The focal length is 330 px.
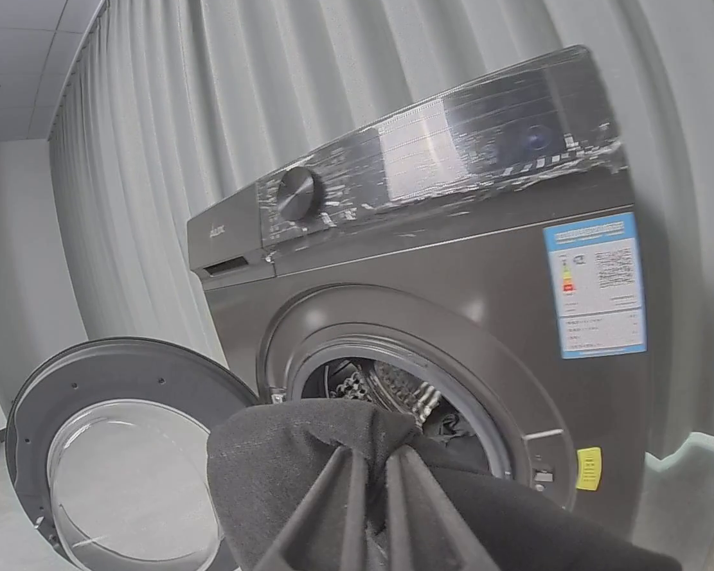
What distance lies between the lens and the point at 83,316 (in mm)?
3156

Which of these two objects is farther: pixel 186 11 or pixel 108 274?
pixel 108 274

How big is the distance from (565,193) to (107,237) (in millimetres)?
2736

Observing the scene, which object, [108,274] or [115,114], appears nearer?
[115,114]

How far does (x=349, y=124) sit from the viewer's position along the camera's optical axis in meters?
0.92

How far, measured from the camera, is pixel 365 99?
81.5 cm

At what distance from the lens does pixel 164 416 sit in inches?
16.83

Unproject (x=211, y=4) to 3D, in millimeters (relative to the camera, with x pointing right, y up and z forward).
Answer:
(-607, 1129, 1026)

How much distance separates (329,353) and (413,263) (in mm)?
169

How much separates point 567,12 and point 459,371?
827mm

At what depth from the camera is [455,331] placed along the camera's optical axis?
0.30 m

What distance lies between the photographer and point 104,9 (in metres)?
1.68

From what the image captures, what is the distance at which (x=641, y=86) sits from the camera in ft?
1.54

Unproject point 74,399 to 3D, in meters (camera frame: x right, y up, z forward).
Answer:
(-0.398, -0.166, 0.375)

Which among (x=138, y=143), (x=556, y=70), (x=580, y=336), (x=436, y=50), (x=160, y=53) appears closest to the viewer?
(x=556, y=70)

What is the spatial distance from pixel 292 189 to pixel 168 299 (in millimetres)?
1644

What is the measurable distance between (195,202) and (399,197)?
4.223 ft

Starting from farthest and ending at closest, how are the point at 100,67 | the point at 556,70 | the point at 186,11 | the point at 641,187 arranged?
the point at 100,67 → the point at 186,11 → the point at 641,187 → the point at 556,70

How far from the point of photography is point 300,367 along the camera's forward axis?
0.45 m

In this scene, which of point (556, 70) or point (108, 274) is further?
point (108, 274)

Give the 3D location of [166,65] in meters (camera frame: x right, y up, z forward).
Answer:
(-0.916, 1.025, 1.262)

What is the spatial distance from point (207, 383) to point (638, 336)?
506 mm

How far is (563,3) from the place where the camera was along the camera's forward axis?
1.729ft
